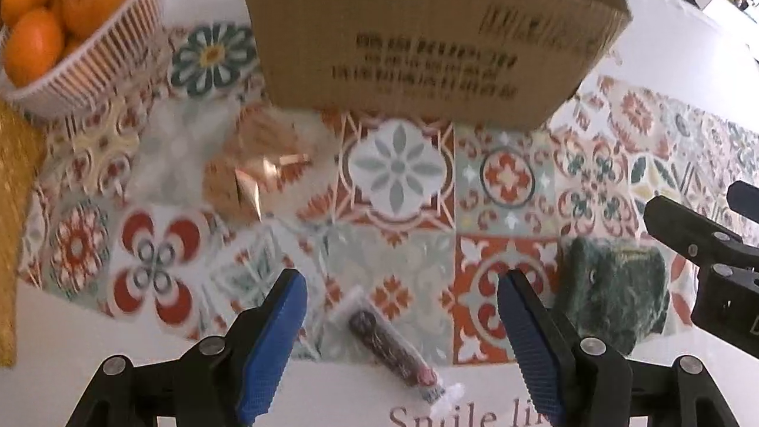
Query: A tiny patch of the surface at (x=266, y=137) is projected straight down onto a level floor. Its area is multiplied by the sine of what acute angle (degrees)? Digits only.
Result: 55
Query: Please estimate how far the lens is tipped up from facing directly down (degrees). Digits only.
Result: 16
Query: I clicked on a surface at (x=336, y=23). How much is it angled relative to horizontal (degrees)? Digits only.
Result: 89
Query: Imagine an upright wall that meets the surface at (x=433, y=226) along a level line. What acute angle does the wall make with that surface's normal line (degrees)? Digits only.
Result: 0
